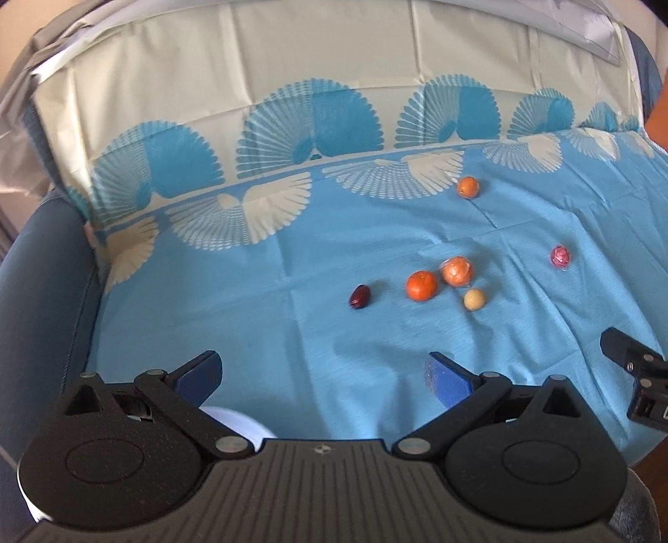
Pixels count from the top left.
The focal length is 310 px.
* **pixel 401,93 distance from lens (inches):** 19
* **camera-to-pixel 291,194 distance (inches):** 21
* **pixel 134,322 depth from viewpoint (inches):** 16
